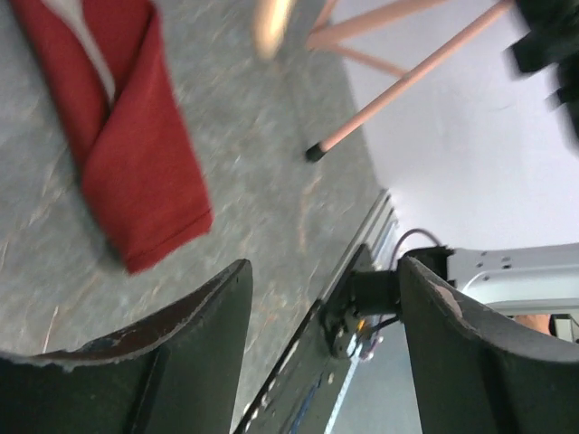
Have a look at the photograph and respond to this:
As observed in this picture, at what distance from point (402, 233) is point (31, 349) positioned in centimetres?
72.4

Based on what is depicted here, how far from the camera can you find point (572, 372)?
0.040 metres

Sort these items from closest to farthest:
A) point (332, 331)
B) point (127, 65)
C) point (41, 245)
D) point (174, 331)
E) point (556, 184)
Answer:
point (174, 331) < point (41, 245) < point (127, 65) < point (332, 331) < point (556, 184)

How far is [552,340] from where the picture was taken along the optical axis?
70 millimetres

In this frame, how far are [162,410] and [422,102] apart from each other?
0.711 m

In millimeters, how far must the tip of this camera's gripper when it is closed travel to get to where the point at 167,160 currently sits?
168

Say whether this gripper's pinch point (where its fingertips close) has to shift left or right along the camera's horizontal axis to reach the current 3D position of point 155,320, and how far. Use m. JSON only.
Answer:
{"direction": "left", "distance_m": 0.044}

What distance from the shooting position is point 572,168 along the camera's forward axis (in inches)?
24.63

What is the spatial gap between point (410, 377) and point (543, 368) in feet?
2.613

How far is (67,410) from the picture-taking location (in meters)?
0.051

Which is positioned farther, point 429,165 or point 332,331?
point 429,165

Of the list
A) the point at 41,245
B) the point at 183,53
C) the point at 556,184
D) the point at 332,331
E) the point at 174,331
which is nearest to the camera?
the point at 174,331

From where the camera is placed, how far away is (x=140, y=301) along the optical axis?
27.2cm

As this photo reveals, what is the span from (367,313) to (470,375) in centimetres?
47.7

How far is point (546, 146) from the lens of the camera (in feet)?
2.059

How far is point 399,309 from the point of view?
503 mm

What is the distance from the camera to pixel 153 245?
0.830 ft

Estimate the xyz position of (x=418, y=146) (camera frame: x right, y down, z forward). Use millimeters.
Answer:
(246, -135, 724)

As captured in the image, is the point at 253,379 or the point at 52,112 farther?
the point at 253,379

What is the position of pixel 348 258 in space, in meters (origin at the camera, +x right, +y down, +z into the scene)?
(0.090, 0.062, 0.582)

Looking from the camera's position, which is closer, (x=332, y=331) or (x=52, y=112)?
(x=52, y=112)

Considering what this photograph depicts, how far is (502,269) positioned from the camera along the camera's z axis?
429 millimetres

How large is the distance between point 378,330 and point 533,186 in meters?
0.390

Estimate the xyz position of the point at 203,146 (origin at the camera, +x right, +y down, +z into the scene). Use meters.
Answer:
(-0.073, -0.061, 0.345)

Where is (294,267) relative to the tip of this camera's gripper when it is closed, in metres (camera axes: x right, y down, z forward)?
(-0.007, 0.038, 0.296)

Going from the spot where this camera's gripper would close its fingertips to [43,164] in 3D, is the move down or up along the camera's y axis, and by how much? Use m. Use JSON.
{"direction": "up", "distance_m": 0.049}
